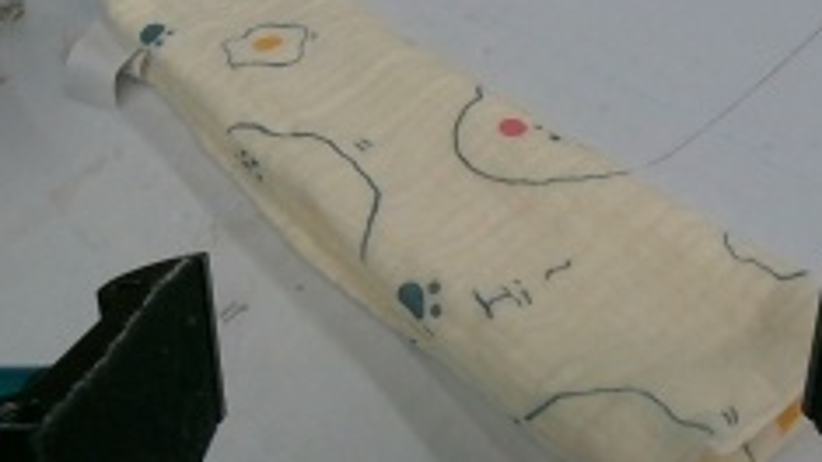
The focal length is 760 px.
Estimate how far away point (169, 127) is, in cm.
27.7
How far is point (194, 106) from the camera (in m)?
0.25
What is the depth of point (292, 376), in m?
0.20
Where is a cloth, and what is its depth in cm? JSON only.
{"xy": [617, 320], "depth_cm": 16.7}
